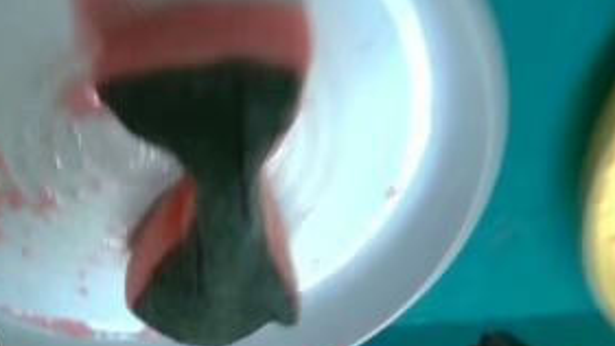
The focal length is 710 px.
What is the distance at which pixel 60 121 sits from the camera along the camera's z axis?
18.9cm

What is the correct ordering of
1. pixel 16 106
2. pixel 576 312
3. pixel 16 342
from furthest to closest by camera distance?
pixel 576 312
pixel 16 342
pixel 16 106

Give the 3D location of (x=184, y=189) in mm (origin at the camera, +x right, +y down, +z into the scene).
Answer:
(-35, 5, 202)

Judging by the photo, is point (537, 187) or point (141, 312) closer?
point (141, 312)

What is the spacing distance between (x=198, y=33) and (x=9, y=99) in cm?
5.6

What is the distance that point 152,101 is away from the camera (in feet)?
0.520

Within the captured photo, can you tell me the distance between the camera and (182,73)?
15.6 centimetres

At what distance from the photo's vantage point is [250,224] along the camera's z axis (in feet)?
0.605

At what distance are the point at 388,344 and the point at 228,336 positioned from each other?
0.271 ft

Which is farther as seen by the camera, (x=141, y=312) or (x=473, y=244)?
(x=473, y=244)

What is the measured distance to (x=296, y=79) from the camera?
16.2cm

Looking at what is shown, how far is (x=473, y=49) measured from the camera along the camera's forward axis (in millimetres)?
187

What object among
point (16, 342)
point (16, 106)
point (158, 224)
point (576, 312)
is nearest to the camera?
point (16, 106)

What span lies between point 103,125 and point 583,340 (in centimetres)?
19.7

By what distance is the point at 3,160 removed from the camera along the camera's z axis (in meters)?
0.193

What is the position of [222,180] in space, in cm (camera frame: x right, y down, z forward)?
(-2.1, 0.2, 17.2)

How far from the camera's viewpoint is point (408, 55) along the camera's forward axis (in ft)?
0.637

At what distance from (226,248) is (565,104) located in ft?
0.359

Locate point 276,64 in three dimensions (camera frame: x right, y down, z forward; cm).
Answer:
(-0.7, -2.4, 15.9)

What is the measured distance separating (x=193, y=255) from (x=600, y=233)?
0.133m

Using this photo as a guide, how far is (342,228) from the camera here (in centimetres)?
23.0

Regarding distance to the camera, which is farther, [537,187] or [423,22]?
[537,187]

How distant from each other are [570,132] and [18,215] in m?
0.168
